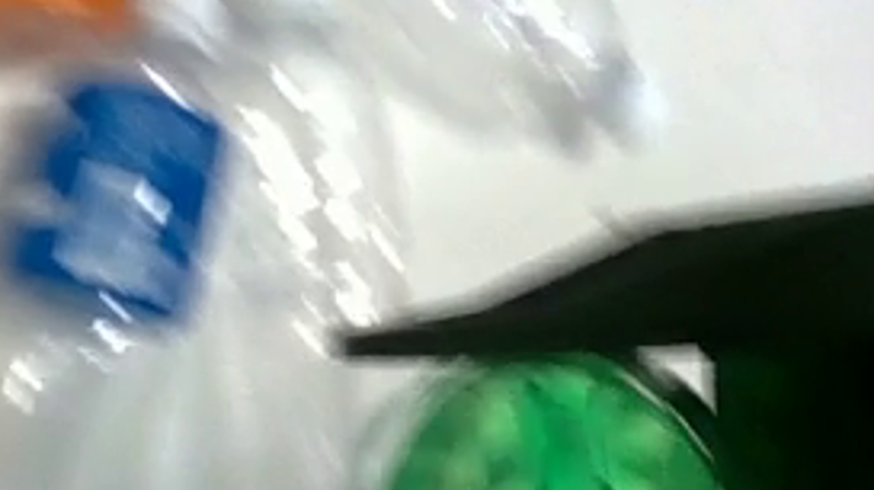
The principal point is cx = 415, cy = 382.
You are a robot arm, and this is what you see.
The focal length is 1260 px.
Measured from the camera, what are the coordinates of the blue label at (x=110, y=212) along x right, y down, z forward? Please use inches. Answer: [-3.7, -2.0, 15.1]
